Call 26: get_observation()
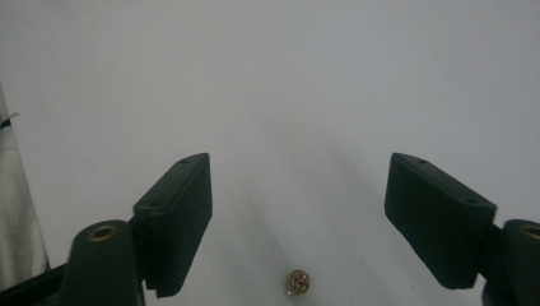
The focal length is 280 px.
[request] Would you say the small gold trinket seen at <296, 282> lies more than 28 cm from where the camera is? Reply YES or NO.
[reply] NO
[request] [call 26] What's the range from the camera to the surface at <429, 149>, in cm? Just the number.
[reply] 20.0
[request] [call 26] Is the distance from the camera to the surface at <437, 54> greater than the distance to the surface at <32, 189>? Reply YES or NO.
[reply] YES
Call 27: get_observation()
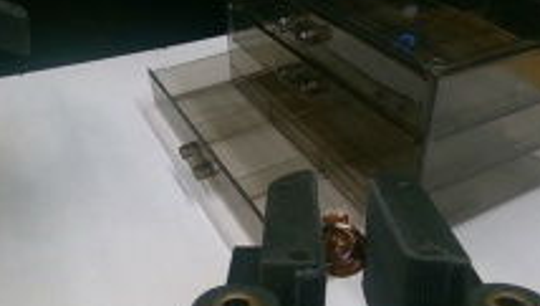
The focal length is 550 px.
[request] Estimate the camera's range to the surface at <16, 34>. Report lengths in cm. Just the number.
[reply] 30.4
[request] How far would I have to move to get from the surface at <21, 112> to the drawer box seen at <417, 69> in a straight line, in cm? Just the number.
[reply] 32.4
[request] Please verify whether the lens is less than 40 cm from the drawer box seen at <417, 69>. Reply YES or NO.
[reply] YES
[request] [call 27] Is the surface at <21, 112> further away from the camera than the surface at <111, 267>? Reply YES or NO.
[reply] YES
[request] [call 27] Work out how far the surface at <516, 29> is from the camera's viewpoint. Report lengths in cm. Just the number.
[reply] 34.6
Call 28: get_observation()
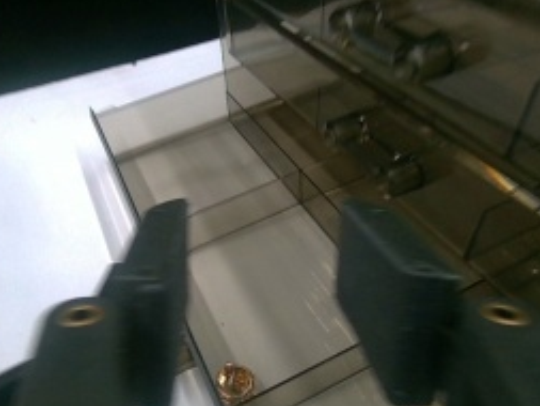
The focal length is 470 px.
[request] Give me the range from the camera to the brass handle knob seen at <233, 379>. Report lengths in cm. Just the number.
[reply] 13.9
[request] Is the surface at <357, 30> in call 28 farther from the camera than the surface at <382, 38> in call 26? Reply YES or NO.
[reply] NO
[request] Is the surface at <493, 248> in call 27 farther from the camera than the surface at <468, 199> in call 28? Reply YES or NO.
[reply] YES
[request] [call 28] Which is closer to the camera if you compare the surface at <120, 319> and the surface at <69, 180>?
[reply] surface at <120, 319>
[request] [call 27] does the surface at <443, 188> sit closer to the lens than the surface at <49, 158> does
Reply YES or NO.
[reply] YES
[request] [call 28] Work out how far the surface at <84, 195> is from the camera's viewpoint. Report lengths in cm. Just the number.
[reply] 21.1
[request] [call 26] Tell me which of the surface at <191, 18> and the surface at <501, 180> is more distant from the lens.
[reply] surface at <191, 18>
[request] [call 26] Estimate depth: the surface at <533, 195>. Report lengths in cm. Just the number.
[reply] 18.7
